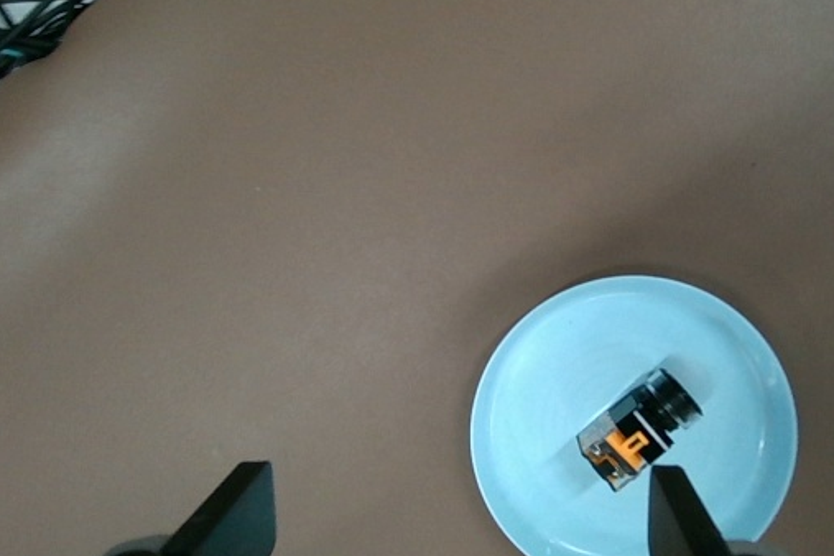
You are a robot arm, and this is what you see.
Query: Horizontal alignment with the blue plate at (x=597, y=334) requires moving which way, left or right?
Result: Right
Query: How much farther forward along the tool axis is the blue plate than the fingertips in m?
Result: 0.209 m
